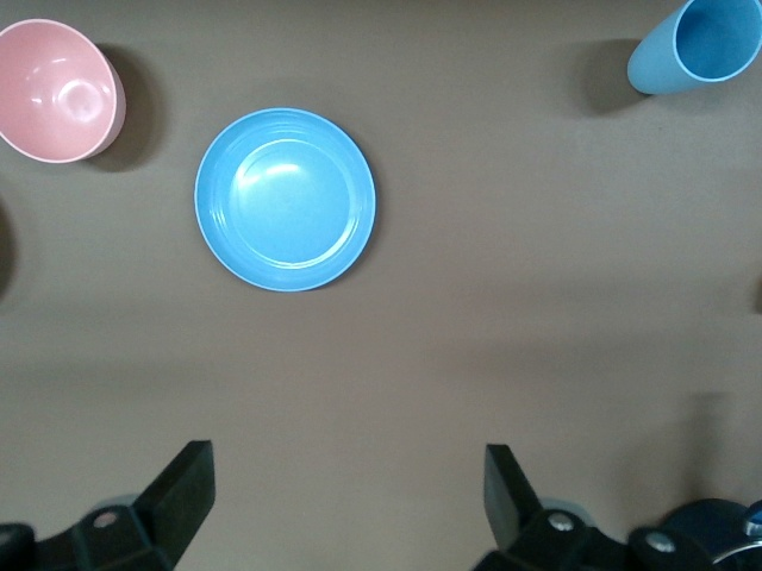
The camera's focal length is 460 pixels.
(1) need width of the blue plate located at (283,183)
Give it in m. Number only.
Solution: 0.198
